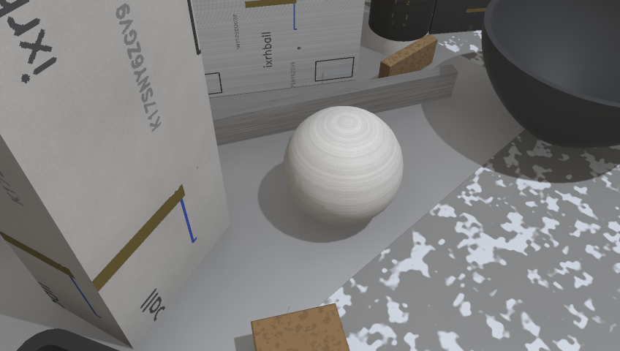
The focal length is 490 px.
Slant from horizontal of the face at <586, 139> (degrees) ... 58
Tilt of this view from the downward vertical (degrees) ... 42
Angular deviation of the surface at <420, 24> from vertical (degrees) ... 0
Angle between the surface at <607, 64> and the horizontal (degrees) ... 53
